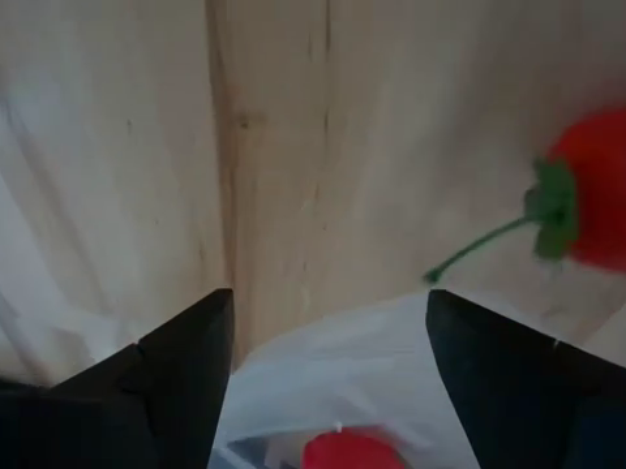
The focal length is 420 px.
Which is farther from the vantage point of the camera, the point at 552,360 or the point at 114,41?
the point at 114,41

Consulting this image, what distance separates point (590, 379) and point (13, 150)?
0.18m

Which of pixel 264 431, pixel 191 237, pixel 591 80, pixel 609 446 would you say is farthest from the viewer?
pixel 264 431

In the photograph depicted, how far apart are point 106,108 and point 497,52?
111 millimetres

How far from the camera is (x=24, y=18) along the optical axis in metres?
0.11

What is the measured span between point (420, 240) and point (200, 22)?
91 millimetres

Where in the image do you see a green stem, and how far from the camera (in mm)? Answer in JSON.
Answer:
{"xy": [554, 209], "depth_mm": 101}

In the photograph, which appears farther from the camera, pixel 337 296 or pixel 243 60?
pixel 337 296

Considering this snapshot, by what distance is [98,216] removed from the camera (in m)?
0.16

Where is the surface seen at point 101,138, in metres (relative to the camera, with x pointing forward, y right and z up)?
(0.137, -0.071, 0.032)

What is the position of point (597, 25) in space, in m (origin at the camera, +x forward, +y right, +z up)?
(0.091, 0.059, 0.044)

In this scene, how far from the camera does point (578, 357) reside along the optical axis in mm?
71

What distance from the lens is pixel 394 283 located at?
15.5 cm

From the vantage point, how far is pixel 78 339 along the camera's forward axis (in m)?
0.24

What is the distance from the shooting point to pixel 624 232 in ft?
0.30

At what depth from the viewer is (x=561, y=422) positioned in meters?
0.06

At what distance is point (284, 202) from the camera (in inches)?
5.52

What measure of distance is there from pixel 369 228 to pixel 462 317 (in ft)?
0.18
